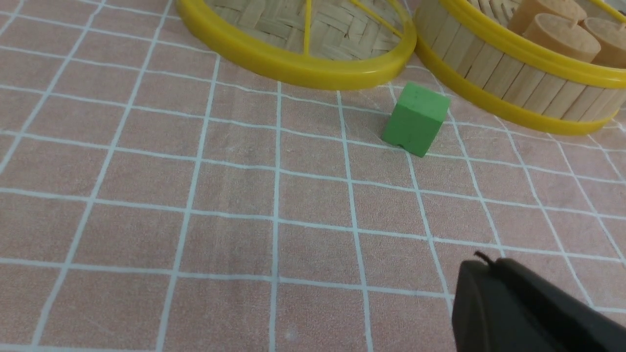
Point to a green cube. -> [415, 120]
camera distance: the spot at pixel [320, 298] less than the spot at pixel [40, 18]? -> Yes
